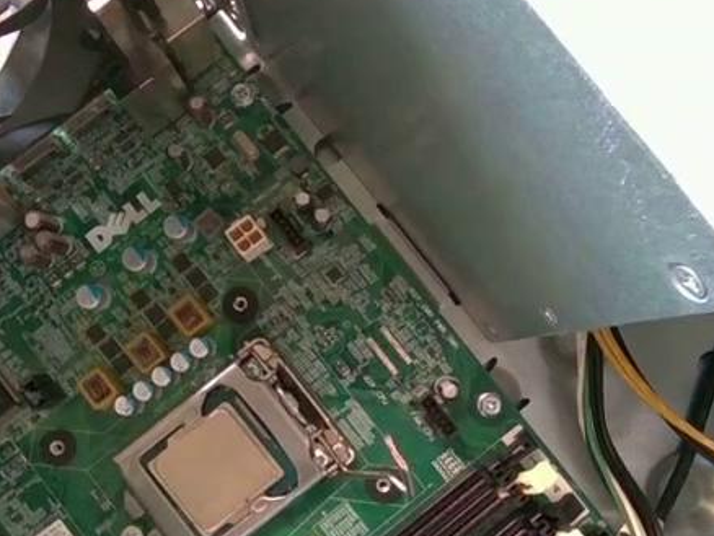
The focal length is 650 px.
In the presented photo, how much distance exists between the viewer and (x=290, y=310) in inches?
8.42

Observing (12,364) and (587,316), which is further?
(12,364)

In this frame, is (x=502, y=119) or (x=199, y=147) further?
(x=199, y=147)

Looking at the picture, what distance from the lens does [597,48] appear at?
0.077 meters

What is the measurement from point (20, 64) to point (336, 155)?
10.5 centimetres

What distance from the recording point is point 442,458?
0.207 meters

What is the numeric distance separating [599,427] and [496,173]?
117 millimetres

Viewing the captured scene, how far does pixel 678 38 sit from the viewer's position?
7.7cm

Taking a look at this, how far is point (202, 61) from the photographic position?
22.1cm

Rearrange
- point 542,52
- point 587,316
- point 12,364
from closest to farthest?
point 542,52, point 587,316, point 12,364

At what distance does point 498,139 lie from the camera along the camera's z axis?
0.110 m

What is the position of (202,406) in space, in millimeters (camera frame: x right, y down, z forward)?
(-49, 44, 204)

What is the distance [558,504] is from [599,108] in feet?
0.477

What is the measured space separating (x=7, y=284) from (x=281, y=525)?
0.394ft

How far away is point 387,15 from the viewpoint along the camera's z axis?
117mm

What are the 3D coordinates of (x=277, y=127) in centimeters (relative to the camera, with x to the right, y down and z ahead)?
(-2.7, -4.7, 22.4)

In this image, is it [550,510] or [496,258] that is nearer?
[496,258]

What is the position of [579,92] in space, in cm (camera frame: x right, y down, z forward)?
(2.7, -2.1, 8.0)

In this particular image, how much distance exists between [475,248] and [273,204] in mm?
80

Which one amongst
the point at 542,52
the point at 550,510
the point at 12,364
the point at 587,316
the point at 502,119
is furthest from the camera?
the point at 12,364

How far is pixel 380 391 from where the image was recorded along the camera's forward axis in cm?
21.0

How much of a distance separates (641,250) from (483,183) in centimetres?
4.4

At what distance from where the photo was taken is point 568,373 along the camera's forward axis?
0.221m
